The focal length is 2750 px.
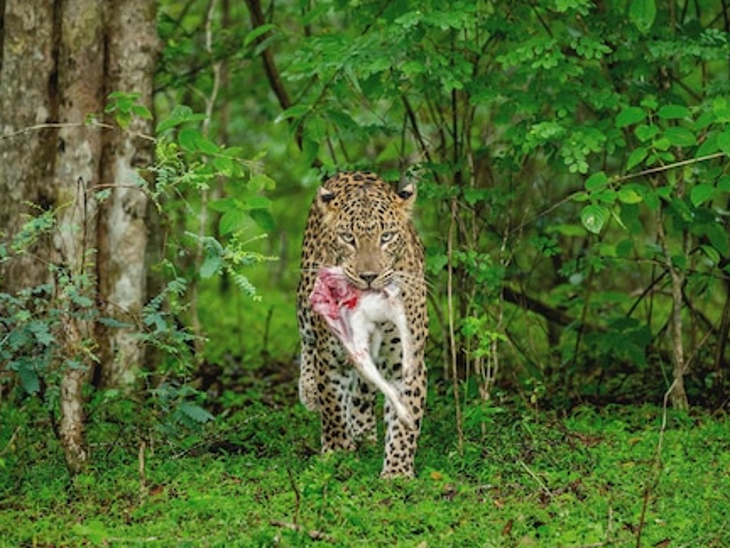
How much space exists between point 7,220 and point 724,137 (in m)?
6.08

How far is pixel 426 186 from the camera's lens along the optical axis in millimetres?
18339

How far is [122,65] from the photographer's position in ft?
65.3

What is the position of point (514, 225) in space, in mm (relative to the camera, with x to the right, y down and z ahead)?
(1181, -380, 21729)

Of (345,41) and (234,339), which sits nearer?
(345,41)

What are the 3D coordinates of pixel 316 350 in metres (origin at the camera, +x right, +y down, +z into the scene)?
(-0.30, 0.48, 17.35)

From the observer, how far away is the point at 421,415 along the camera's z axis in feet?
53.9

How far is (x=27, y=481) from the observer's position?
49.1 ft

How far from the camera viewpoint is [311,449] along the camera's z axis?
57.2 ft

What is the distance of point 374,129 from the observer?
19321 mm

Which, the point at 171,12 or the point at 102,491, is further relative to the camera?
the point at 171,12

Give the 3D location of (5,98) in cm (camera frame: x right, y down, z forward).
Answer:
(-255, -124, 1956)

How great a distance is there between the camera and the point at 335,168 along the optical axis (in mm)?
19527

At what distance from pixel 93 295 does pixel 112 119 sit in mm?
3251

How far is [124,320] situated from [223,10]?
11331 mm

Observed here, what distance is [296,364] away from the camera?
23993 millimetres

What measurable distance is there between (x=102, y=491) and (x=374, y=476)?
1814 mm

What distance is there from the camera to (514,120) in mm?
19896

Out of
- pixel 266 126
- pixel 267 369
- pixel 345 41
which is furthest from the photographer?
pixel 266 126

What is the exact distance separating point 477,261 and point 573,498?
391 centimetres

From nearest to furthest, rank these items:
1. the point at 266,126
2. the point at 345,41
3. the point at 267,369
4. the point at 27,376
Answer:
the point at 27,376, the point at 345,41, the point at 267,369, the point at 266,126

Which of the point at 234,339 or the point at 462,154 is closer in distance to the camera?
the point at 462,154

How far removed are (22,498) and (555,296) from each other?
847 cm
